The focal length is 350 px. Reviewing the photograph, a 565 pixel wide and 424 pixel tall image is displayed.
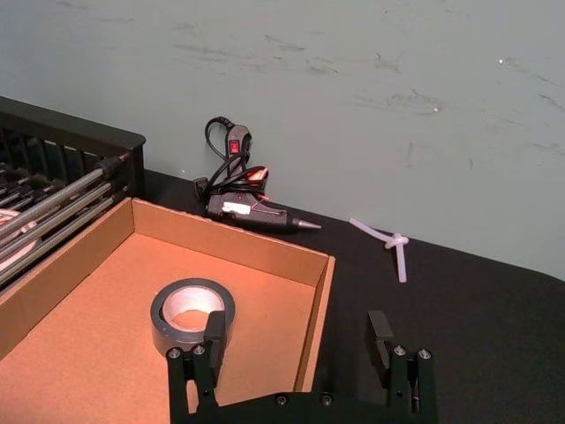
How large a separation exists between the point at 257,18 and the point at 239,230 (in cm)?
20.0

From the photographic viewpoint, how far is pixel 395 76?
0.322 meters

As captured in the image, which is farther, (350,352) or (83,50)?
(83,50)

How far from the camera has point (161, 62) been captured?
373 millimetres

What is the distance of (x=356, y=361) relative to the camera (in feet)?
0.871

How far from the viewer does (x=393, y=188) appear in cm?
38.3

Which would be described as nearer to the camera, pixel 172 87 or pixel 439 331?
pixel 439 331

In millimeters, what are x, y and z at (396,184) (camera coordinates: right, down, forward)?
(122, -36, 379)

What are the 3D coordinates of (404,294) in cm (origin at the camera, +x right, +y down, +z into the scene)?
(11.6, 7.5, 33.4)

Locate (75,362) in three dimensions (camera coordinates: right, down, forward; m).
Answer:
(-0.139, 0.097, 0.229)

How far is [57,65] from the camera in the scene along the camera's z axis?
1.344ft

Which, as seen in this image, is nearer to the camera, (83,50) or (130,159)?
(130,159)

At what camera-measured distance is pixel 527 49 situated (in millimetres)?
287

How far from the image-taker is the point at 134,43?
14.58 inches

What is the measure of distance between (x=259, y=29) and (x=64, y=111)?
0.938 feet

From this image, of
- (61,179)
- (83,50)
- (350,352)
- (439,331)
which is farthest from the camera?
(83,50)

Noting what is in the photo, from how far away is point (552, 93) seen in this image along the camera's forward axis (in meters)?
0.299

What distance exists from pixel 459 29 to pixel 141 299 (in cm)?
34.7

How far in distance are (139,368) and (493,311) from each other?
316mm

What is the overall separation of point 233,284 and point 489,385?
8.65 inches

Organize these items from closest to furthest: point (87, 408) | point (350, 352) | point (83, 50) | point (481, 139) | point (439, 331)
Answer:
point (87, 408) < point (350, 352) < point (439, 331) < point (481, 139) < point (83, 50)

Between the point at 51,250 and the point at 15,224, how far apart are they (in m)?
0.051

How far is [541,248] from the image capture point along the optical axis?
37.7cm
